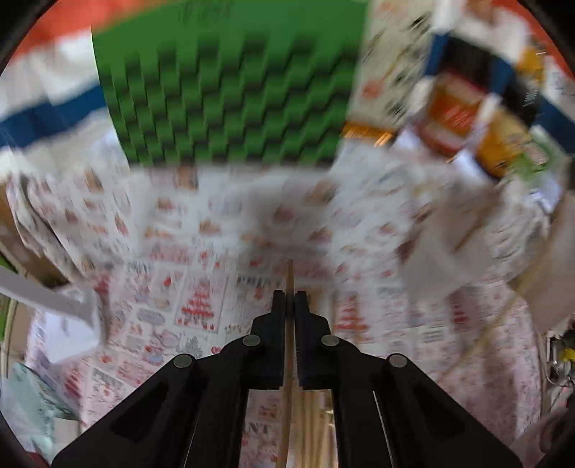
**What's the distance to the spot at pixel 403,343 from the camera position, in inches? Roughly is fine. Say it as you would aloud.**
Nine inches

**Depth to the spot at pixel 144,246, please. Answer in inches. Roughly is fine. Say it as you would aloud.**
Ten inches

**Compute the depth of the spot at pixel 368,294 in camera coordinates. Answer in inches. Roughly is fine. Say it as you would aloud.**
Ten inches

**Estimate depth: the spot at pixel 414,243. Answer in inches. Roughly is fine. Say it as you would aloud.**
Eleven inches

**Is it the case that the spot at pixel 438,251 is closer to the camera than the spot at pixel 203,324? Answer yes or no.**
Yes

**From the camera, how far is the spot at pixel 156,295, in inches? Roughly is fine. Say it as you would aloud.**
Nine inches

